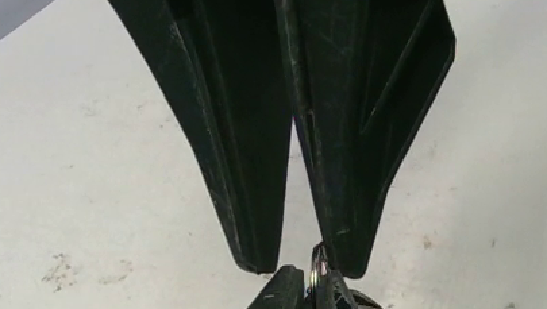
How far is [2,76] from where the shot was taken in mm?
703

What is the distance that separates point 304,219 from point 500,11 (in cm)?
32.9

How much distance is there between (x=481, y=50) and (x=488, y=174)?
173 millimetres

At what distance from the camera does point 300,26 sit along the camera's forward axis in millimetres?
135

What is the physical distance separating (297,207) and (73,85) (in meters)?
0.333

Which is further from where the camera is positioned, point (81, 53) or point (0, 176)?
point (81, 53)

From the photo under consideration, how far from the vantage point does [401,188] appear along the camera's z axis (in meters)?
0.425

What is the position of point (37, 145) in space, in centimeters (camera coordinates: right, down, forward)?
(-22.0, -0.7, 57.7)

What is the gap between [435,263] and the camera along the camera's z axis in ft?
1.194

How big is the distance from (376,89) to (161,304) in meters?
0.281

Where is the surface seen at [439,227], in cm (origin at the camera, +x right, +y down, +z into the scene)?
(11.4, 5.0, 38.7)

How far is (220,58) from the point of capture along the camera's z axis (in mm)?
150

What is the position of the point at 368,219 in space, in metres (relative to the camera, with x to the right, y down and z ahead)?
(0.026, 0.018, 0.156)

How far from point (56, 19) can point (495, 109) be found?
582 mm

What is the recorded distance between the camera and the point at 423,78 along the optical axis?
0.170 m

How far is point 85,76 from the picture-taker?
66.3 cm

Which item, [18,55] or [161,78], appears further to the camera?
[18,55]

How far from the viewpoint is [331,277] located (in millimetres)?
132

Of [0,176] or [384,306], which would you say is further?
[0,176]

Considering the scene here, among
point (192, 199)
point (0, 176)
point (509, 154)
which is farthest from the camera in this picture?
point (0, 176)

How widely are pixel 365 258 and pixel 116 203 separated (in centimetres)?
36.1

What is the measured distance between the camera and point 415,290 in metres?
0.353

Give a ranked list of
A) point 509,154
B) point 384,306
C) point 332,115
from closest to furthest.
point 332,115 → point 384,306 → point 509,154
